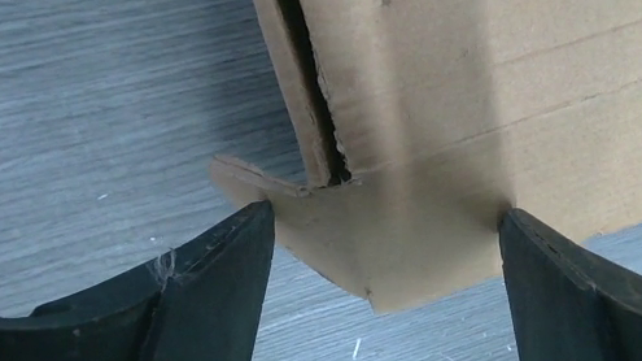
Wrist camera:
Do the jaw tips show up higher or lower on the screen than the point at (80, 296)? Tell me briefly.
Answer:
In the photo, the jaw tips appear higher than the point at (80, 296).
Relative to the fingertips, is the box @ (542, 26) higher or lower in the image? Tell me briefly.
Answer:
In the image, the box @ (542, 26) appears higher than the fingertips.
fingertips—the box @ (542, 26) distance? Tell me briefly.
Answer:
Approximately 6.7 cm.
